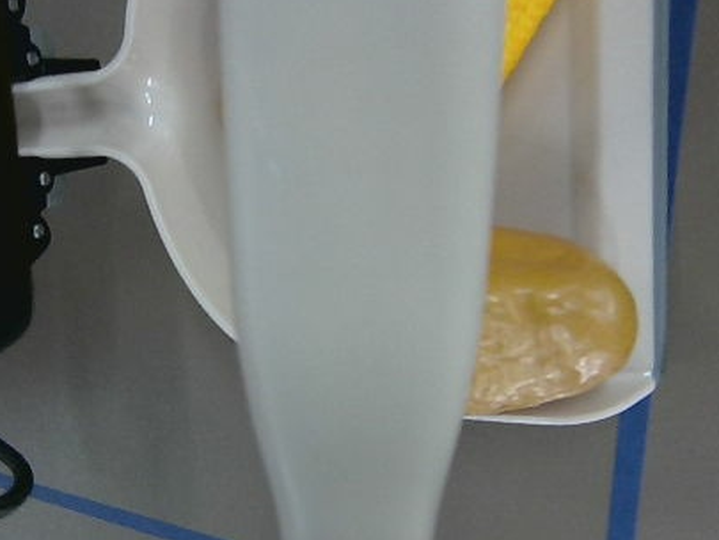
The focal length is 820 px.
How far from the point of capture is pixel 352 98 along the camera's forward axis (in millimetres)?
106

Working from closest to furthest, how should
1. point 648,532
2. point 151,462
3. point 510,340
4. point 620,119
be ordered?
point 510,340
point 620,119
point 648,532
point 151,462

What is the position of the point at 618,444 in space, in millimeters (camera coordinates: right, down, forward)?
(96, 65, 320)

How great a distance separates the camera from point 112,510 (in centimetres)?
43.4

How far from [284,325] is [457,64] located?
4.3 centimetres

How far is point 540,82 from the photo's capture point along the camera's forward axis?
0.958ft

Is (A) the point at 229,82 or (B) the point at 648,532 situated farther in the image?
(B) the point at 648,532

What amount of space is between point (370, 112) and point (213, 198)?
213 millimetres

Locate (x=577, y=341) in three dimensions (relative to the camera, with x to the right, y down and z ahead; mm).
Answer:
(67, 22, 264)

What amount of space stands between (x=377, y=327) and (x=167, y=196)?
7.82 inches

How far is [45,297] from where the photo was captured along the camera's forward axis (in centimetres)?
40.9

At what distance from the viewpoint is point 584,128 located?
292 millimetres

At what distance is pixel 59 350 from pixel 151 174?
16.5cm

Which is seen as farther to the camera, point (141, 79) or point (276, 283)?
point (141, 79)

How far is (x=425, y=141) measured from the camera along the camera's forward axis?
10.9 centimetres

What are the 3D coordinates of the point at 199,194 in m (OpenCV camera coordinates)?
(-0.061, -0.029, 0.308)

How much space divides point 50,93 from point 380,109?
20.1cm

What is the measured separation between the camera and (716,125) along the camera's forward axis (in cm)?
27.7

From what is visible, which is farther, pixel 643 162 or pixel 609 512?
pixel 609 512

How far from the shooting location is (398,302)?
11.5 cm

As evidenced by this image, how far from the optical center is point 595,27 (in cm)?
28.0

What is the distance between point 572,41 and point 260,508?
25.2cm

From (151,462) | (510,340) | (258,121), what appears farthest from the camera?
(151,462)
